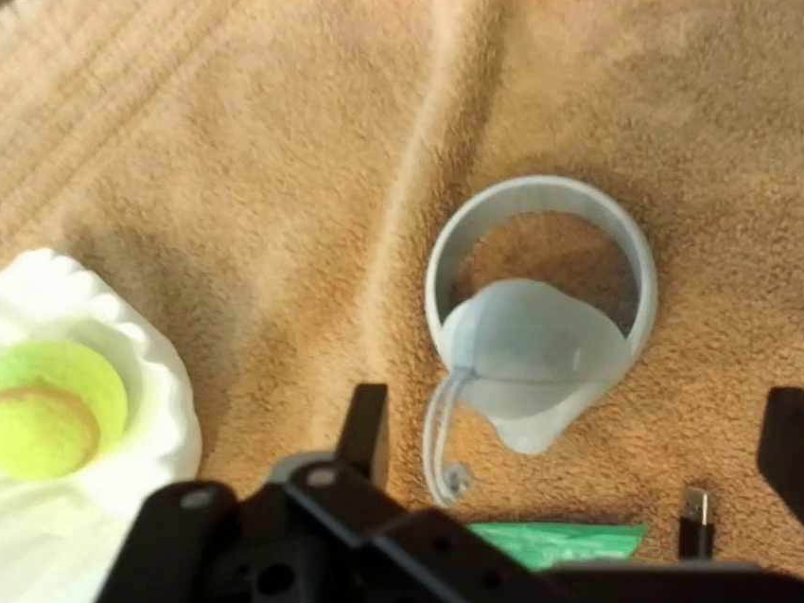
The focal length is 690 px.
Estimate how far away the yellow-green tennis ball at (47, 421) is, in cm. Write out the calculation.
Real span ≈ 6.0 cm
Endpoints: (47, 340), (47, 478)
Span in pixels = 478 - 340 = 138 px
Distance = focal length × real span / span in pixels = 690 × 6.0 / 138 = 30.0 cm
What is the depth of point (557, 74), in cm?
29.6
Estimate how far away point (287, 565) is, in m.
0.114
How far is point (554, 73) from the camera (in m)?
0.296
